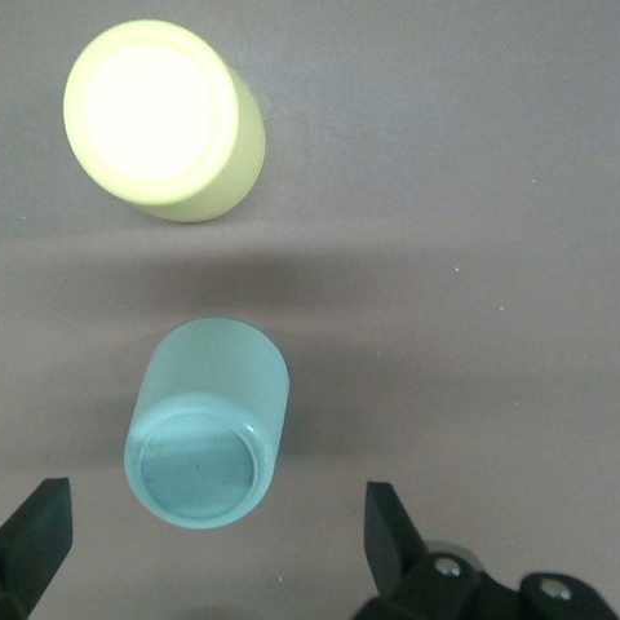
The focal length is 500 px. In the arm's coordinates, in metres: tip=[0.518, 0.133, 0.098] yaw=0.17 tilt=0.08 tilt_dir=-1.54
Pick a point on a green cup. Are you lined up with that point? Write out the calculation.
Green cup: pixel (208, 424)
Going straight down, the gripper lands at: (227, 463)
Offset right in the image ≈ -0.007 m
Offset up in the image ≈ 0.015 m
Image right, in the arm's axes = (cos(yaw), sin(yaw)) = (cos(0.17), sin(0.17)) = (0.986, 0.169)
Image up, in the arm's axes = (-sin(yaw), cos(yaw)) = (-0.169, 0.986)
Move = offset right × image right + offset up × image up = -0.007 × (0.986, 0.169) + 0.015 × (-0.169, 0.986) = (-0.009, 0.014) m
Goal = tip + move = (0.518, 0.133) + (-0.009, 0.014) = (0.509, 0.147) m
Distance to move = √((-0.009)² + 0.014²) = 0.017 m
Lined up (within 0.02 m)? 0.017 < 0.02, so yes
